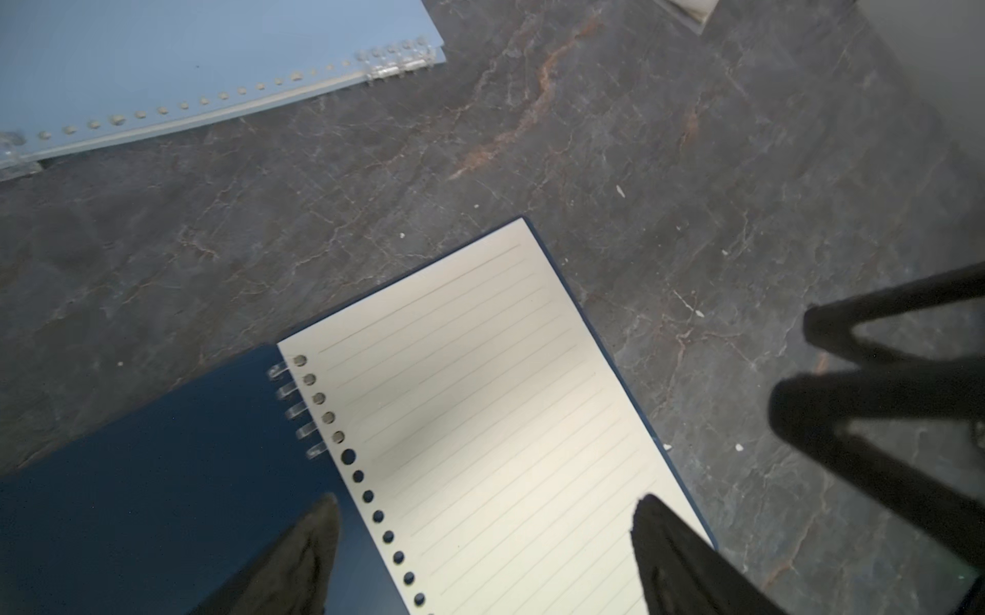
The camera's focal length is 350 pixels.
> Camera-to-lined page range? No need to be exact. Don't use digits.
eighteen centimetres
